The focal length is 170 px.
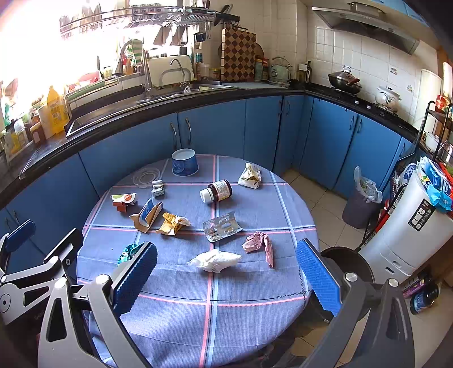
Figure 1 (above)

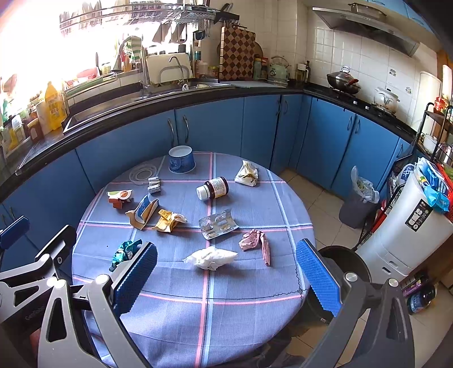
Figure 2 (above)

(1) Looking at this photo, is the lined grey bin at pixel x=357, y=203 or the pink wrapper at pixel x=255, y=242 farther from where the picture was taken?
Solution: lined grey bin
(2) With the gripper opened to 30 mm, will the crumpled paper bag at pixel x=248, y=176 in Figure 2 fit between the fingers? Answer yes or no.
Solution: no
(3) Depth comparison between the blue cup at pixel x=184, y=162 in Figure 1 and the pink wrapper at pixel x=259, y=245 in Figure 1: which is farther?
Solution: blue cup
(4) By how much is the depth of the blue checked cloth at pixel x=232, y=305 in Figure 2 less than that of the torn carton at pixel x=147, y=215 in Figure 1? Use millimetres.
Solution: 115
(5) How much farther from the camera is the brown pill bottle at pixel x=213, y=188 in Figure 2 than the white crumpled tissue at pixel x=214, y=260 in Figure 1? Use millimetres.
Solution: 127
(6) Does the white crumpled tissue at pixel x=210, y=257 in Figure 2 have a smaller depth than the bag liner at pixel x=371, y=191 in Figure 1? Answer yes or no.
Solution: yes
